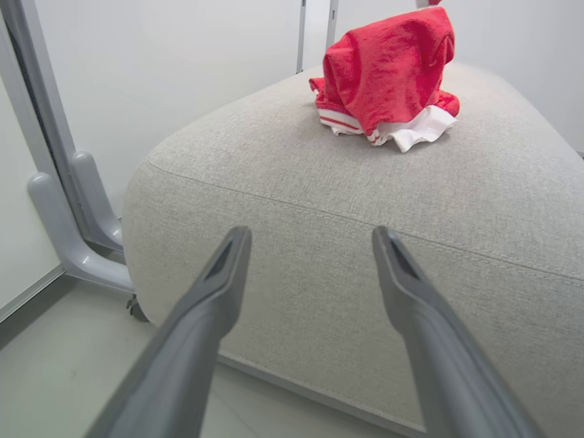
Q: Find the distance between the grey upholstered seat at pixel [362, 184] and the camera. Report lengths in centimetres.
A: About 28.2 centimetres
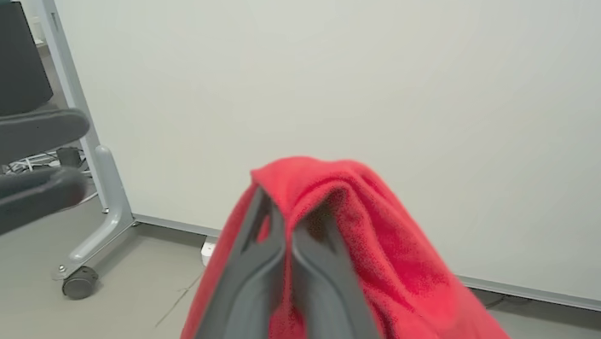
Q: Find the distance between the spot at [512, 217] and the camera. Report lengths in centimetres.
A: About 58.4 centimetres
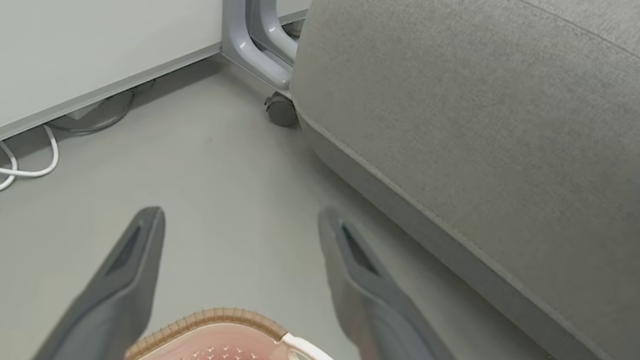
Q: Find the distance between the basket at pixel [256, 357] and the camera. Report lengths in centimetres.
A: About 32.4 centimetres
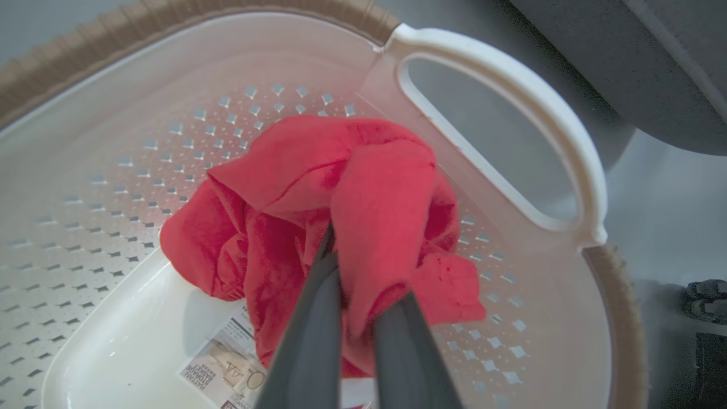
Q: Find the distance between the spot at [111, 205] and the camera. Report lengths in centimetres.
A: About 13.3 centimetres
